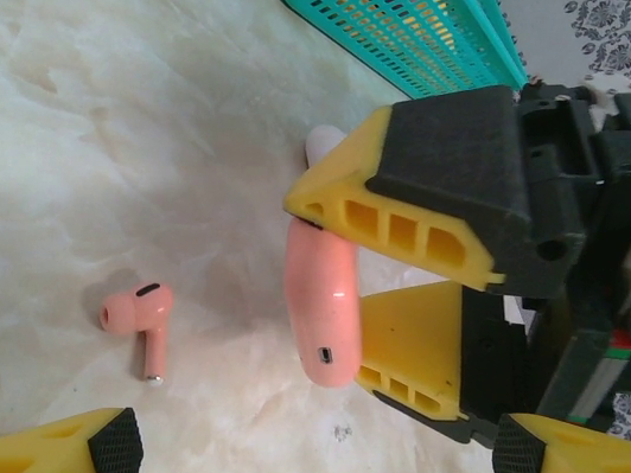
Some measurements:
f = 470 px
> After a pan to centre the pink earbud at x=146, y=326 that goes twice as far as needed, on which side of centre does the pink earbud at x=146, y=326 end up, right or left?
right
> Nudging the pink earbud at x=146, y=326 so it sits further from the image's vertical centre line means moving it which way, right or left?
left
